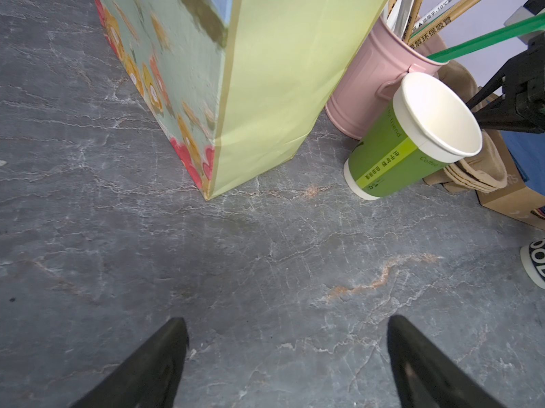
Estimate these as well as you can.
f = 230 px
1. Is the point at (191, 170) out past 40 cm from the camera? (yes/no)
no
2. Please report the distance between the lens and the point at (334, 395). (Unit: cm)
approximately 18.2 cm
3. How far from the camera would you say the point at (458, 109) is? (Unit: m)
approximately 0.210 m
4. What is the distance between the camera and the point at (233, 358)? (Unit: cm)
approximately 17.2 cm
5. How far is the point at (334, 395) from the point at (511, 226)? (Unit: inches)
approximately 15.4 in
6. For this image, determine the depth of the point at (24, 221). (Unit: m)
approximately 0.168 m
